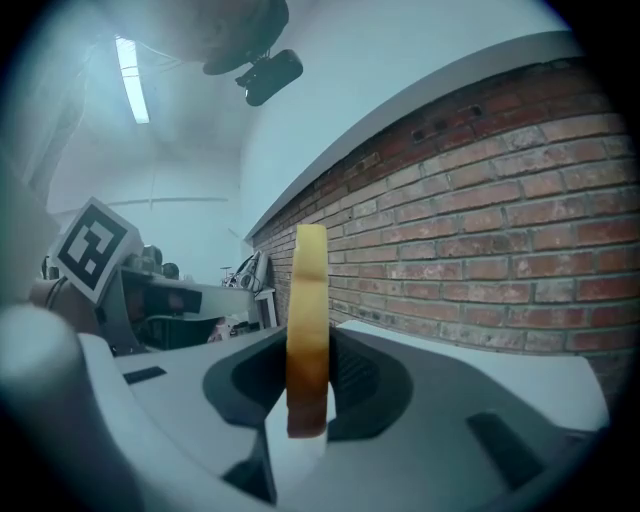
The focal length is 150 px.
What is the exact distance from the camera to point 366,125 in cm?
37.0

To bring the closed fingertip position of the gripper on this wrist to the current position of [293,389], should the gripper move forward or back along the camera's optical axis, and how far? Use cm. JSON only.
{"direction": "back", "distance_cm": 2.5}

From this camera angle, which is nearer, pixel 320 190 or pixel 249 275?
pixel 320 190

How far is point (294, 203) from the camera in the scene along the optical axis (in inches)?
39.68

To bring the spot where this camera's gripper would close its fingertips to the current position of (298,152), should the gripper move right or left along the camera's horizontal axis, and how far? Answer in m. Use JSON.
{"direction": "left", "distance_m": 0.079}

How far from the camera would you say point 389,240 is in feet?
1.54

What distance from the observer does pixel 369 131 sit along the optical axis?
1.300 feet

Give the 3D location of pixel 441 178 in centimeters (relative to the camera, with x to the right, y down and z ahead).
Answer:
(33.8, -20.8, 31.6)

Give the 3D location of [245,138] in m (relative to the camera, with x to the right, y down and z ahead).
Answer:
(-1.074, -1.766, 1.831)

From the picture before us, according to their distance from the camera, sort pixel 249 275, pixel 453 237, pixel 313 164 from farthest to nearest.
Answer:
pixel 249 275
pixel 313 164
pixel 453 237

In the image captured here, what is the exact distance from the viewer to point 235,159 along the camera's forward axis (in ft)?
7.10

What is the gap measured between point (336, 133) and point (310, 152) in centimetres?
16.0

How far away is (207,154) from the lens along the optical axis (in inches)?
74.68

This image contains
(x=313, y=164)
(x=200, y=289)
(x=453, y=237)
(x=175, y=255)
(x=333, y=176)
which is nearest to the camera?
(x=200, y=289)

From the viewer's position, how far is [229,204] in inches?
81.86

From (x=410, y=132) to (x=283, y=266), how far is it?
3.775ft

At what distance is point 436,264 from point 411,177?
0.27 meters

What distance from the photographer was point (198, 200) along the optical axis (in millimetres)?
1823

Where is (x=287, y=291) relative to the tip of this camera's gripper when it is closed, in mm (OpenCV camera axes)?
(-227, 240, 1082)

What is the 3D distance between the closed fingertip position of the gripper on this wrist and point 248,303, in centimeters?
8.0

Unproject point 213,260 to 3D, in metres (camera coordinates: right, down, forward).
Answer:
(-1.450, 0.075, 1.893)

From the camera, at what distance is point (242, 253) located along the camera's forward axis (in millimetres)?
2088

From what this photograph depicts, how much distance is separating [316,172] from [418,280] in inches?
23.66

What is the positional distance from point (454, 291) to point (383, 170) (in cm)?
43.7

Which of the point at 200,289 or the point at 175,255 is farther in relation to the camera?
the point at 175,255

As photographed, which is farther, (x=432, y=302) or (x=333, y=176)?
(x=333, y=176)

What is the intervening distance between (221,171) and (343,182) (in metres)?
2.40
